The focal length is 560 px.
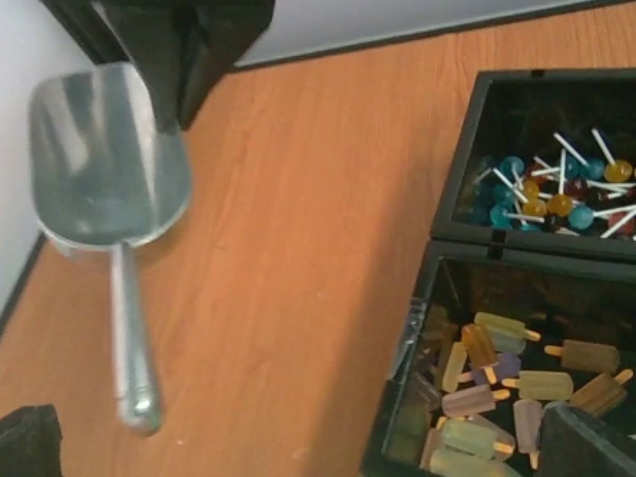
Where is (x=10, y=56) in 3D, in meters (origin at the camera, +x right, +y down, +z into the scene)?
(-0.308, -0.182, 0.546)

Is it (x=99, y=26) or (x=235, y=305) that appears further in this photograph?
(x=99, y=26)

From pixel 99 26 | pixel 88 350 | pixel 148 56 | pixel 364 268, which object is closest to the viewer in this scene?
pixel 148 56

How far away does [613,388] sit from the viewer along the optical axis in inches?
11.43

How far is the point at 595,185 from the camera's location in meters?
0.352

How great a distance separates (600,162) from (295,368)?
233mm

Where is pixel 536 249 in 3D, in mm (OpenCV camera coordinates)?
(103, 5, 268)

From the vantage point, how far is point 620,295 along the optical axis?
257 mm

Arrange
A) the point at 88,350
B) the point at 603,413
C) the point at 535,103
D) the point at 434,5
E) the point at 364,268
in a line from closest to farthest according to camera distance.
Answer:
1. the point at 603,413
2. the point at 535,103
3. the point at 364,268
4. the point at 88,350
5. the point at 434,5

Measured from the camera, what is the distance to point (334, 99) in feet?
1.612

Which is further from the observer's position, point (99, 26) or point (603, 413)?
point (99, 26)

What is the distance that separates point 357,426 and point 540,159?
0.209m

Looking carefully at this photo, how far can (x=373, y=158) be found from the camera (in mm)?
440

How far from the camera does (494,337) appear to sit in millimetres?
323

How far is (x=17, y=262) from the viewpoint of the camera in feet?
1.797

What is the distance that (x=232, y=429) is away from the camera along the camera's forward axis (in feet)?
1.180

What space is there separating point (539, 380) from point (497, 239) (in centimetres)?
8.7

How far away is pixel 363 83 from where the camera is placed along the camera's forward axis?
19.24 inches

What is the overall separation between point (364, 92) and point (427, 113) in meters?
0.066

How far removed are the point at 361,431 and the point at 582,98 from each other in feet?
0.758

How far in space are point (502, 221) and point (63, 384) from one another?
13.63 inches

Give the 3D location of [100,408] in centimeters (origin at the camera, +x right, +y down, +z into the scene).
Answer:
(-16.0, 12.6, 40.4)
